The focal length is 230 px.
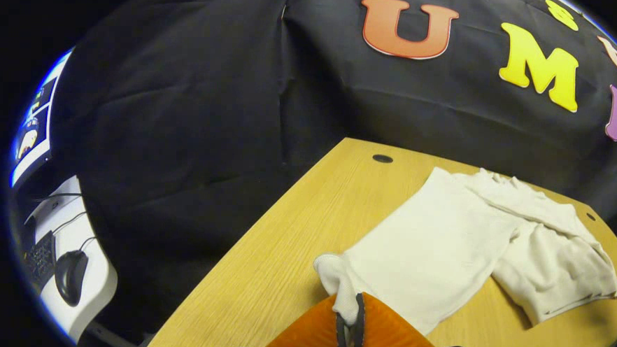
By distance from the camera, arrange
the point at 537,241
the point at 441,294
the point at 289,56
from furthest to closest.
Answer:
1. the point at 289,56
2. the point at 537,241
3. the point at 441,294

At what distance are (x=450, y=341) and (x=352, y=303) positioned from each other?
0.12 m

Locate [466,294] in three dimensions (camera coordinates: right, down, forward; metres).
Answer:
(0.155, 0.137, 0.152)

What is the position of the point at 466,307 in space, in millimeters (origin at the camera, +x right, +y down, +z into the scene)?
(153, 150, 142)

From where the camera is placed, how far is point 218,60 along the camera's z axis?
52.4 cm

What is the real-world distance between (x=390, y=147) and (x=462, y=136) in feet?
0.75

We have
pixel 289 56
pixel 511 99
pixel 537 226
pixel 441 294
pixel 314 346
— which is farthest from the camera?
pixel 289 56

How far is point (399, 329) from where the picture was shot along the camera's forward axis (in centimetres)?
7.8

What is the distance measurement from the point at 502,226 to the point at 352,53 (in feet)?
2.14

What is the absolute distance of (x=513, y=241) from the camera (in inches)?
8.33

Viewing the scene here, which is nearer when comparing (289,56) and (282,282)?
(282,282)

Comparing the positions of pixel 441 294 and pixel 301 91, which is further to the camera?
pixel 301 91

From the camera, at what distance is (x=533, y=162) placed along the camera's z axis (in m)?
0.44

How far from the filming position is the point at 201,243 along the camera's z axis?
67.9 centimetres

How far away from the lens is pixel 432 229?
25.7 centimetres

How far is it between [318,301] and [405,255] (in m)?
0.12

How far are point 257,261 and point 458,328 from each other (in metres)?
0.22

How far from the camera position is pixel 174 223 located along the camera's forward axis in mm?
603

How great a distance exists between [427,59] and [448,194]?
1.577ft

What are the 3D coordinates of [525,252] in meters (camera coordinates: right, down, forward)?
(0.306, 0.117, 0.186)

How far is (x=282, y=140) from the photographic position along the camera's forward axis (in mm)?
766

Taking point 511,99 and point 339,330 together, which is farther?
point 511,99

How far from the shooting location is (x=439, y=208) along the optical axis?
0.996 ft
